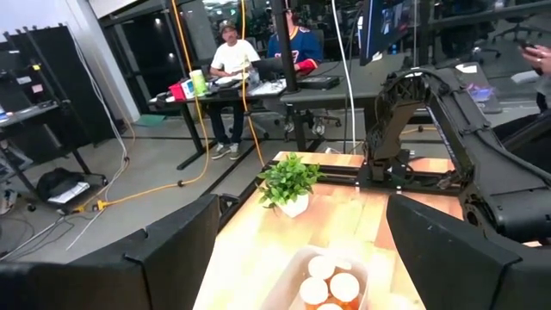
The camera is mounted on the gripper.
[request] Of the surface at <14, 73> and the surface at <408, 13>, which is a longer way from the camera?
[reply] the surface at <14, 73>
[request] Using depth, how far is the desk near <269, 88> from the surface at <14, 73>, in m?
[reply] 2.32 m
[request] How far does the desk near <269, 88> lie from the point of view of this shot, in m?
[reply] 2.22 m
